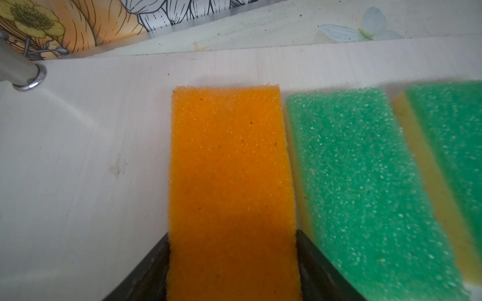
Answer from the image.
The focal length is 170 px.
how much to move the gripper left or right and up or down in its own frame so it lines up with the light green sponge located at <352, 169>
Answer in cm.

7.1 centimeters to the right, 3.0 centimeters up

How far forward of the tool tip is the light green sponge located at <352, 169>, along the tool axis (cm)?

2.2 centimeters

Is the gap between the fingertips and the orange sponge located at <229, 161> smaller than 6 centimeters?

yes

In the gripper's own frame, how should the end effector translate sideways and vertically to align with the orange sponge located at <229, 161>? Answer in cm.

0.2 centimeters to the left, 3.9 centimeters up

